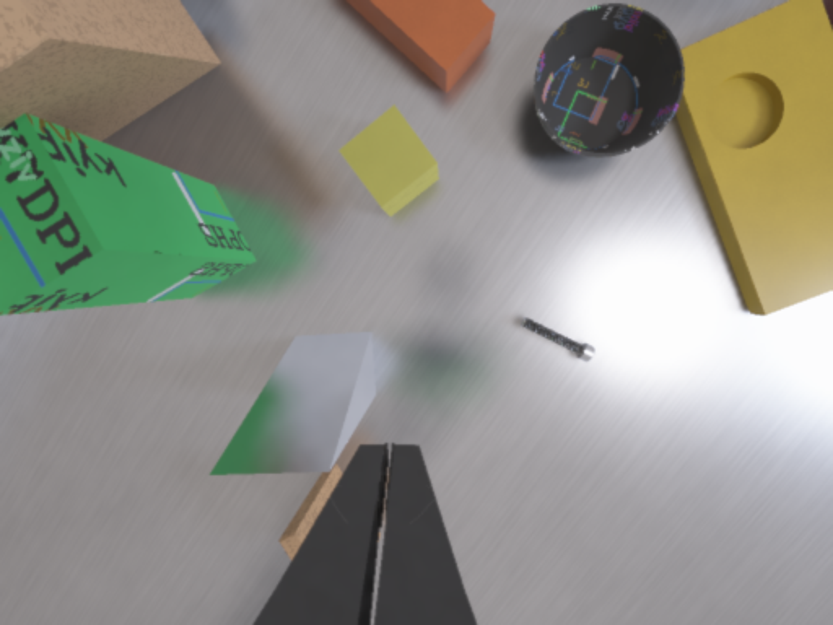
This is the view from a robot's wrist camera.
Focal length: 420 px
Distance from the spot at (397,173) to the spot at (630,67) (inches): 4.9 inches
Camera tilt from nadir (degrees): 7°
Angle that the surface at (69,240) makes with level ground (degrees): 0°
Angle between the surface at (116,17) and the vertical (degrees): 0°
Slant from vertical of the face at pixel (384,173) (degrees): 90°
